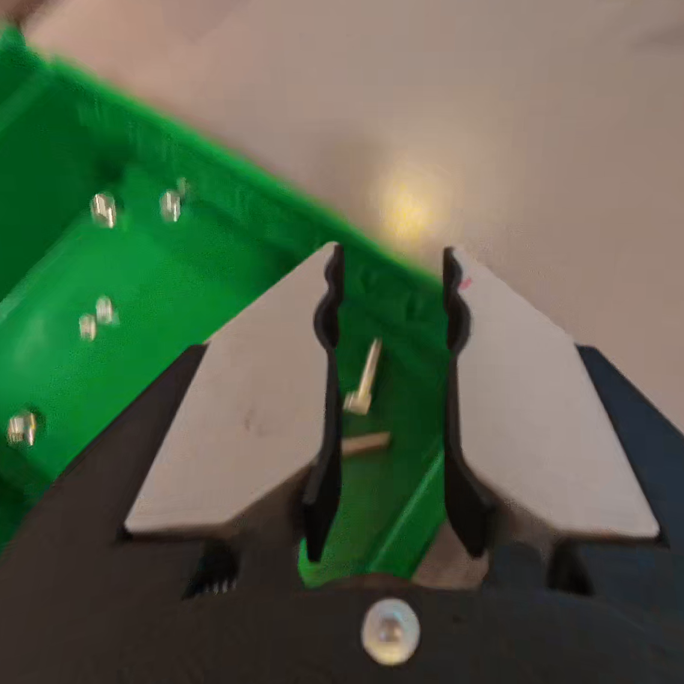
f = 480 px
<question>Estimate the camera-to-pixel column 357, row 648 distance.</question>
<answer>It's about 52 millimeters away.</answer>
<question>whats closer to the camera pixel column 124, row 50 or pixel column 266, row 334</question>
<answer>Pixel column 266, row 334 is the nearer one.</answer>
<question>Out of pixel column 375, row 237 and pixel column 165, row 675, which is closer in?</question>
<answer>Pixel column 165, row 675 is the nearer one.</answer>
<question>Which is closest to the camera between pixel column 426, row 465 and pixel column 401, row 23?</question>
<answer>That's pixel column 426, row 465.</answer>
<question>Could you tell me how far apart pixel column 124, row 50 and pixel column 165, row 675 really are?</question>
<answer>About 415 millimeters apart.</answer>
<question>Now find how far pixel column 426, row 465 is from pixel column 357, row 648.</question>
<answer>About 208 millimeters.</answer>
